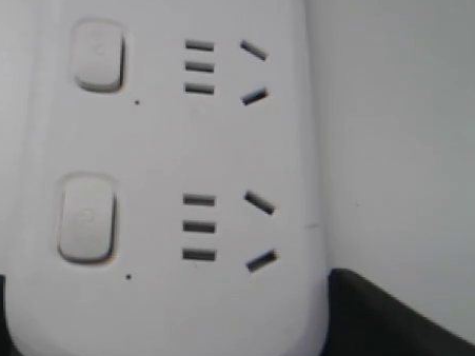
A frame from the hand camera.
Q1. Report the depth value at the power strip at pixel x=169, y=260. No need to be exact.
A1. roughly 11 centimeters

